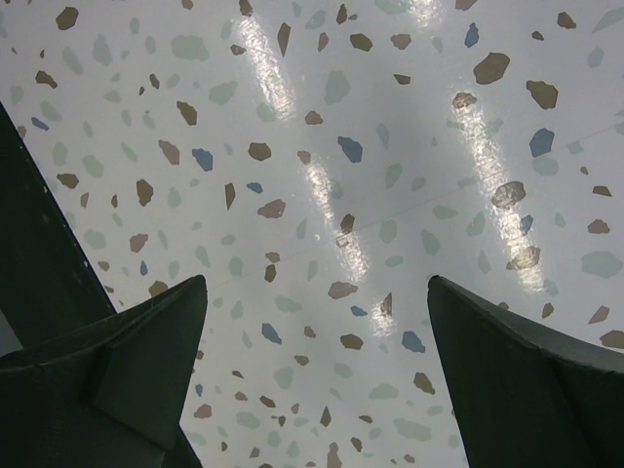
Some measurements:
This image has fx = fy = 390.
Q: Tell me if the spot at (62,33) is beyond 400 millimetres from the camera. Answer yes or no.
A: No.
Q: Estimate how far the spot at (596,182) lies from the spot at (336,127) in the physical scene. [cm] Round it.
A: 15 centimetres.
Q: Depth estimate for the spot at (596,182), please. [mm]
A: 209 millimetres.
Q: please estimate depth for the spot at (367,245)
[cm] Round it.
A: 25 centimetres.
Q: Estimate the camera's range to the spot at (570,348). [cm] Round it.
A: 8 centimetres.
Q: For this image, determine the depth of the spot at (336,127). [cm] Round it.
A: 24 centimetres.
